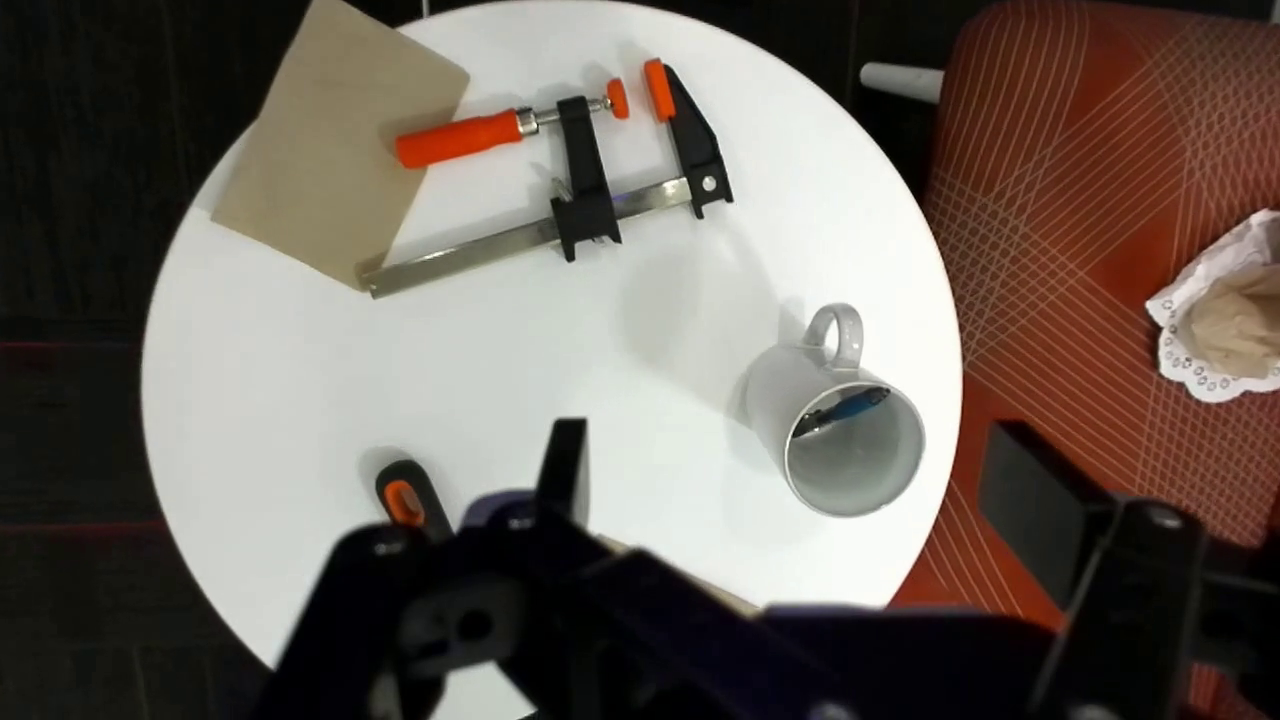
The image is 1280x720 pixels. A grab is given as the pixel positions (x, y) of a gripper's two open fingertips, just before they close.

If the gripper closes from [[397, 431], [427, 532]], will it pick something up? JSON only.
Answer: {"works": true}

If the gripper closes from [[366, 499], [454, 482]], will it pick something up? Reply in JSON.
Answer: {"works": true}

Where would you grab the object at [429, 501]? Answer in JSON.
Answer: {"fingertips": [[375, 503], [447, 477]]}

